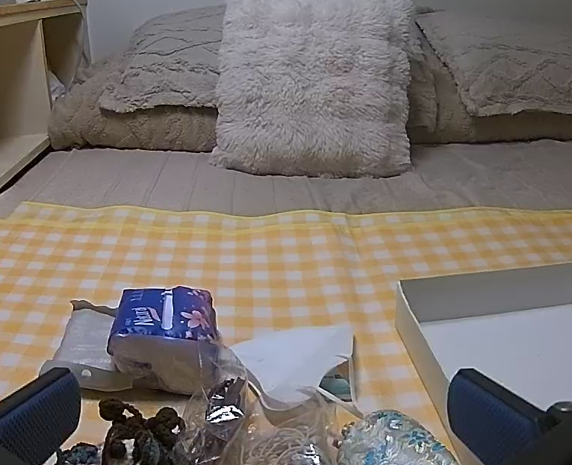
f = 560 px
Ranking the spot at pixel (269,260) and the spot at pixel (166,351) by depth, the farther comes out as the spot at pixel (269,260).
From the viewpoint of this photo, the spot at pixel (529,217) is 77.9 cm away.
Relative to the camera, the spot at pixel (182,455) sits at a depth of 31.1 cm.
